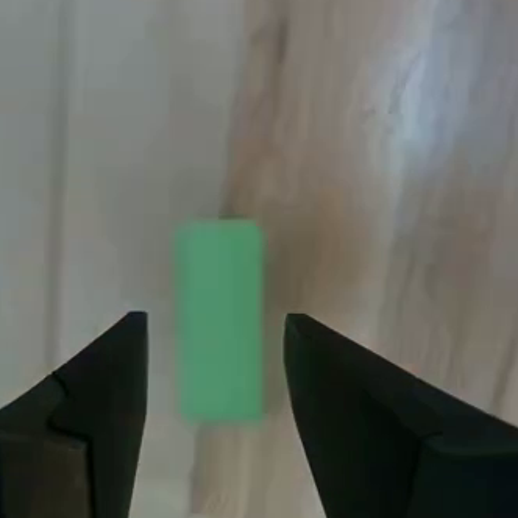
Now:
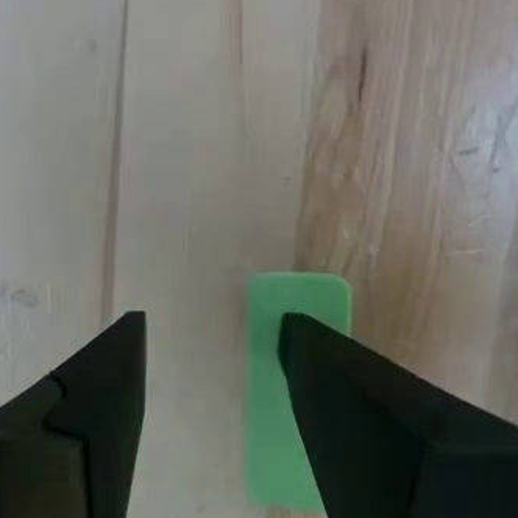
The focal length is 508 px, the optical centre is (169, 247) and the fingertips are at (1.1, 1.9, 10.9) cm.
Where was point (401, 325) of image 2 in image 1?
[310, 266]
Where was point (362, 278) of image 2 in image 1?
[279, 224]
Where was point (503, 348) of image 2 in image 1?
[391, 285]
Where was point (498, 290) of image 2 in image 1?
[390, 237]
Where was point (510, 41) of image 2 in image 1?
[405, 18]
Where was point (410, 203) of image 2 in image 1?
[319, 160]
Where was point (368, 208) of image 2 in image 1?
[285, 162]
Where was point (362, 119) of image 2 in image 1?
[281, 84]
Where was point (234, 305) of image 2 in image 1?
[169, 247]
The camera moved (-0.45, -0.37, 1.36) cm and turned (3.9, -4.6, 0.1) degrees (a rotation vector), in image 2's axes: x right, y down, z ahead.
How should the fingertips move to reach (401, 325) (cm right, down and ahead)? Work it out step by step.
In image 1: (310, 266)
Lens distortion: small
Corrected for the turn = (310, 266) rotated by (-3.9, 4.6, -0.1) degrees = (356, 301)
Shift in x = 356 - 401 = -45 px
Pixels from centre = 356 - 169 = 187 px
Depth = (focal length * move right - pixels from centre * move ahead) / shift = (508 * (-0.45) - 187 * 1.36) / (-45) = (-228.6 - 254.32) / (-45) = -482.92 / (-45) = 10.7 cm
Right of the camera = (x - centre x) * depth / focal length = (401 - 169) * 10.7 / 508 = 4.9 cm
Down from the camera = (y - centre y) * depth / focal length = (325 - 247) * 10.7 / 508 = 1.6 cm
From the fingertips = (right, down, depth) - fingertips = (4.9, 1.6, 10.7) - (1.1, 1.9, 10.9) = (3.8, -0.3, -0.2) cm
Would closing now pinch that exact spot? maybe
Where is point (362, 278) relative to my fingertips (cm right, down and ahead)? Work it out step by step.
In image 1: (279, 224)
Lens distortion: small
Corrected for the turn = (279, 224) rotated by (-3.9, 4.6, -0.1) degrees = (322, 258)
Shift in x = 322 - 362 = -40 px
Pixels from centre = 322 - 169 = 153 px
Depth = (focal length * move right - pixels from centre * move ahead) / shift = (508 * (-0.45) - 153 * 1.36) / (-40) = (-228.6 - 208.08) / (-40) = -436.68 / (-40) = 10.9 cm
Right of the camera = (x - centre x) * depth / focal length = (362 - 169) * 10.9 / 508 = 4.1 cm
Down from the camera = (y - centre y) * depth / focal length = (278 - 247) * 10.9 / 508 = 0.7 cm
From the fingertips = (right, down, depth) - fingertips = (4.1, 0.7, 10.9) - (1.1, 1.9, 10.9) = (3.0, -1.2, 0.0) cm
Would closing now pinch that exact spot? maybe
